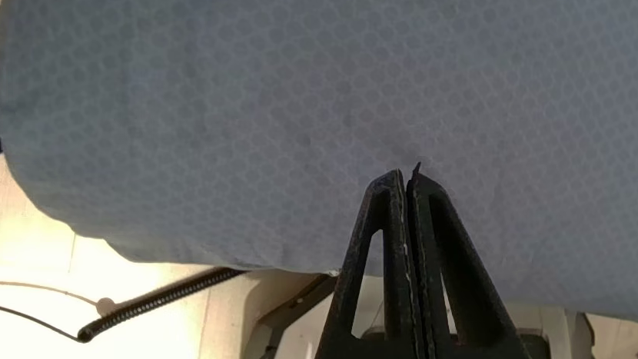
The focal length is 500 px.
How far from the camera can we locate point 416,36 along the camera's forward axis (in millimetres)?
217

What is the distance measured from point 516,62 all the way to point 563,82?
2.8 cm

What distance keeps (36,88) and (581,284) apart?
30.3cm

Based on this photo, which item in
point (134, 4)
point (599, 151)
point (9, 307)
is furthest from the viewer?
point (9, 307)

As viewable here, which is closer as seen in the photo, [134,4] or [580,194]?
[134,4]

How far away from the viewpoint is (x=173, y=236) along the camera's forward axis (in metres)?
0.261

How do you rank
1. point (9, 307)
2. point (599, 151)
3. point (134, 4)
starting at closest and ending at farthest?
point (134, 4) → point (599, 151) → point (9, 307)

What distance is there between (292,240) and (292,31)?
0.346ft

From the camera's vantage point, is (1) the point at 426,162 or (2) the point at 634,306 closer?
(1) the point at 426,162

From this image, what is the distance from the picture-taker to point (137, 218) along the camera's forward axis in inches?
9.98

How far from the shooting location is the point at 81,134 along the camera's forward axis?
22.5cm

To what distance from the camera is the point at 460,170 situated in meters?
0.235

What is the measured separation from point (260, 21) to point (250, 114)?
0.126 feet

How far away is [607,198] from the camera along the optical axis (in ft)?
0.840

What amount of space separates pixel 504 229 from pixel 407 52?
0.105 m

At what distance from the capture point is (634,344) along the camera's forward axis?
3.083 feet

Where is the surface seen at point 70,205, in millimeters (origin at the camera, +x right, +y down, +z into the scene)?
(-124, 13, 259)

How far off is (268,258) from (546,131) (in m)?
0.164

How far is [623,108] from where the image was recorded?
0.244 meters

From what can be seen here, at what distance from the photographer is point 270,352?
0.585 metres

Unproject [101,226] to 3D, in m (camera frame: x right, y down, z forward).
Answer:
(-0.113, 0.025, 0.270)

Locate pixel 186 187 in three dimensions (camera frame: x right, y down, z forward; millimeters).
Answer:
(-60, 4, 234)

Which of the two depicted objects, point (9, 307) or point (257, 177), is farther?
point (9, 307)
